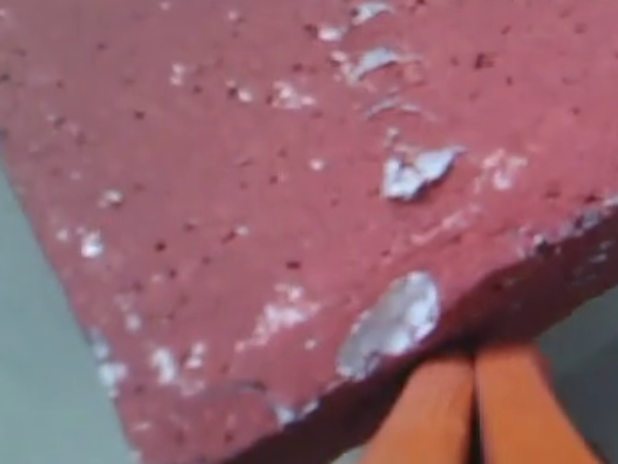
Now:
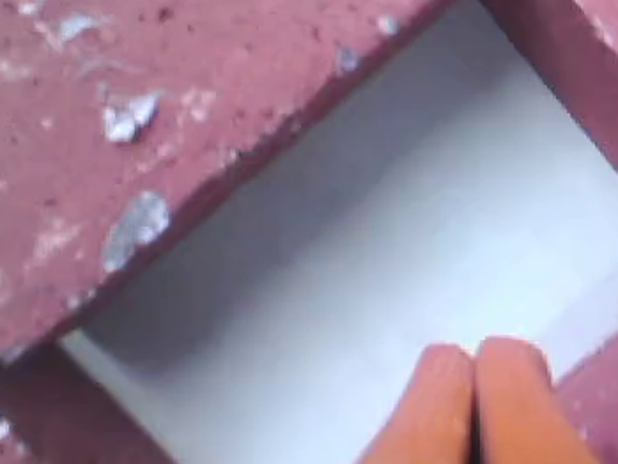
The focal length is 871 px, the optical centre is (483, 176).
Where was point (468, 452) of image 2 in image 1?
on the gripper
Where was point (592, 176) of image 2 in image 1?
out of view
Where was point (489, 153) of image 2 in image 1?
out of view
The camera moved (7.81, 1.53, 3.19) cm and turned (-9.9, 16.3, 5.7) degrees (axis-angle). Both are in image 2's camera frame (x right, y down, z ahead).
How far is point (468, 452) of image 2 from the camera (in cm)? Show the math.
Same point in image 1: it moves with the camera, so can't triangulate
Estimated depth ≈ 9.2 cm
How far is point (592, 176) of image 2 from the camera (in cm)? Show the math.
Same point in image 1: out of view, so can't triangulate
Estimated depth ≈ 21.6 cm
